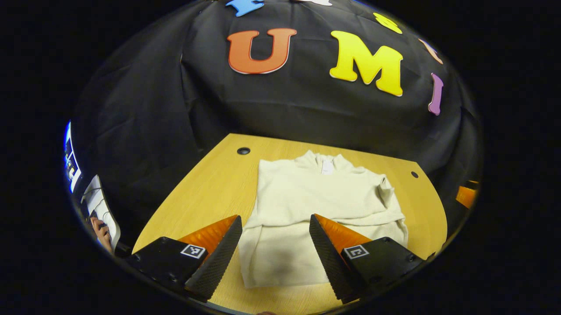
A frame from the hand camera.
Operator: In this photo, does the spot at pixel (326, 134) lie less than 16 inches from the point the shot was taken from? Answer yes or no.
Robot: No.
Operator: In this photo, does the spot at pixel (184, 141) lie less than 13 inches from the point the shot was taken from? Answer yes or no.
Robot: No.
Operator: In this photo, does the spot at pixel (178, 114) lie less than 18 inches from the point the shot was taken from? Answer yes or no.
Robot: No.
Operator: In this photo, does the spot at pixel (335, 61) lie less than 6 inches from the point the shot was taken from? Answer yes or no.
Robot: No.
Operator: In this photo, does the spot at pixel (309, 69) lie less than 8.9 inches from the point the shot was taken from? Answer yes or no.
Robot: No.
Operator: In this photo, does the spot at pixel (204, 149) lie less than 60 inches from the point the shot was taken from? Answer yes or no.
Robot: Yes.
